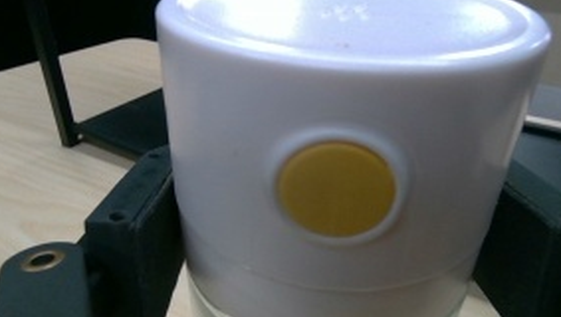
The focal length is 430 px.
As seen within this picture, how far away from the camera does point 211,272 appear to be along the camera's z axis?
0.062 meters

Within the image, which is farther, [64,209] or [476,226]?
[64,209]

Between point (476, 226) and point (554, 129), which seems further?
point (554, 129)

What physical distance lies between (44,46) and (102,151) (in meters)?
0.087

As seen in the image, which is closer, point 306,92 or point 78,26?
point 306,92

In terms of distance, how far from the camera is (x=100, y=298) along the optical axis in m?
0.063

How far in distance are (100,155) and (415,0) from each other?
1.032 ft

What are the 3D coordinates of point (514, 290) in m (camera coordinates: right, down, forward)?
(0.040, 0.022, 0.073)

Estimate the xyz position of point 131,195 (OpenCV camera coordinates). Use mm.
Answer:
(-24, 6, 71)

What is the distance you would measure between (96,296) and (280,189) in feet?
0.116

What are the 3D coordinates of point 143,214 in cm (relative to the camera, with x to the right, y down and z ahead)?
(-2.1, 0.8, 6.5)

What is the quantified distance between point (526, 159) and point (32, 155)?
1.223 feet

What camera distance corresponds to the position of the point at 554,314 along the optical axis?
0.068 m

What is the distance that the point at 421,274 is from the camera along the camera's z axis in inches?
2.15

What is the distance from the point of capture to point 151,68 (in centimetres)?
51.6

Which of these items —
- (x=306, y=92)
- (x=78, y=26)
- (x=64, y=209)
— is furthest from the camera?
(x=78, y=26)

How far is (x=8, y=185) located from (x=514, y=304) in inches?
12.41

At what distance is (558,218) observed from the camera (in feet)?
0.212

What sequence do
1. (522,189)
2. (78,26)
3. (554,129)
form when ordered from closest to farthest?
(522,189)
(554,129)
(78,26)

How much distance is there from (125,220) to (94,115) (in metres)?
0.331

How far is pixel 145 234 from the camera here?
6.5 centimetres

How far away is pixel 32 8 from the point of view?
286 mm

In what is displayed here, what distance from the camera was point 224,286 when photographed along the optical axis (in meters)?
0.061
